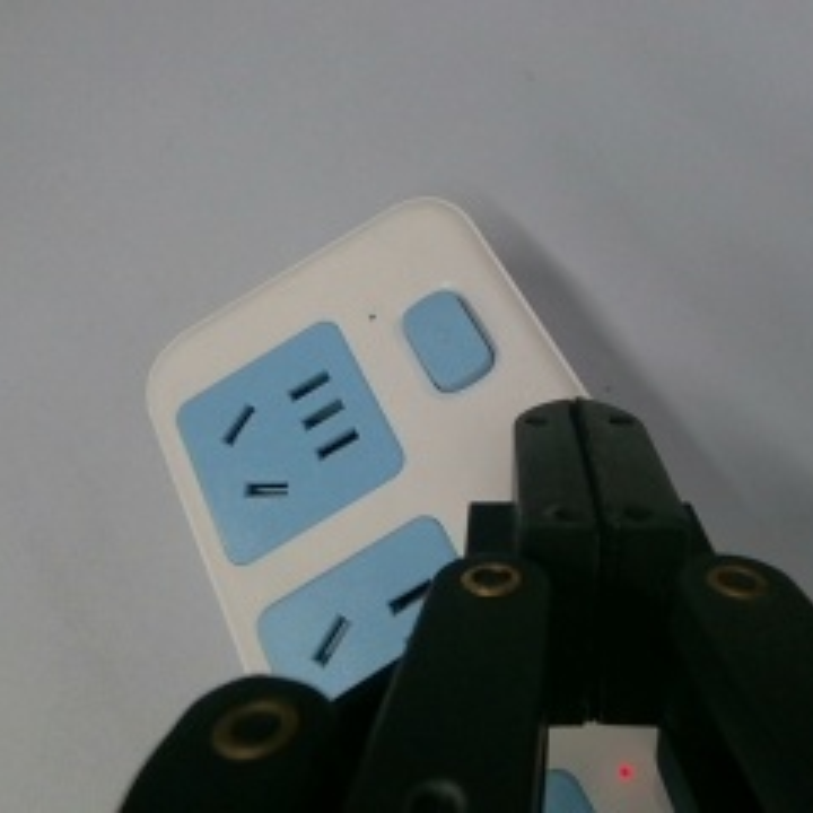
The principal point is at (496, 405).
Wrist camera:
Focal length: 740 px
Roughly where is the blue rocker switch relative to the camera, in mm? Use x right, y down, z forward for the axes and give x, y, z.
(-8, -11, 126)
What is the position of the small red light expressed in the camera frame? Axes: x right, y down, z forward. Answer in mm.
(14, 40, 80)
